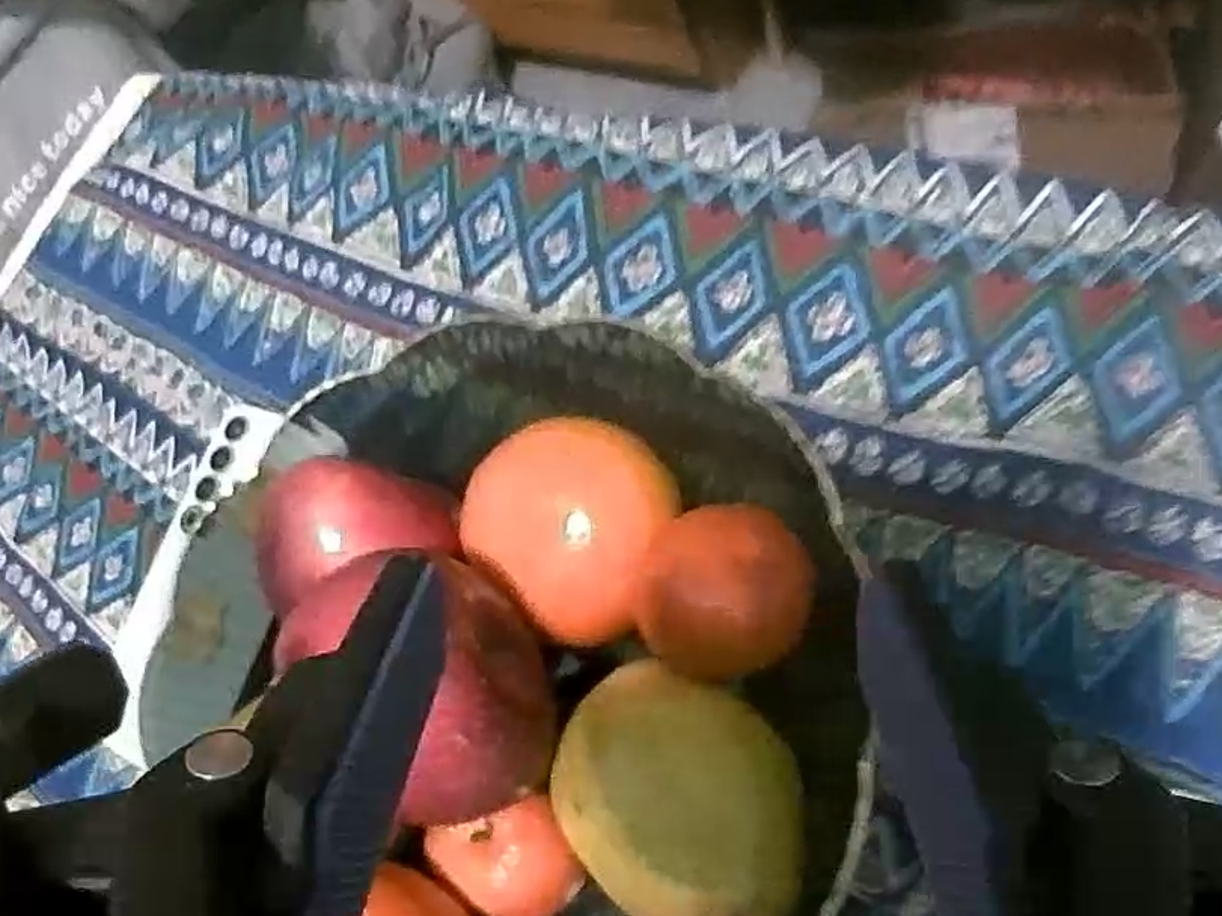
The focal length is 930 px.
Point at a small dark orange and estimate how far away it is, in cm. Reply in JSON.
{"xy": [727, 588], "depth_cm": 22.6}
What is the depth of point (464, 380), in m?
0.303
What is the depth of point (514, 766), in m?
0.204
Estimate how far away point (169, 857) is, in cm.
6.1
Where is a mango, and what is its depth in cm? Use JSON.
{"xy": [681, 799], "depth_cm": 19.4}
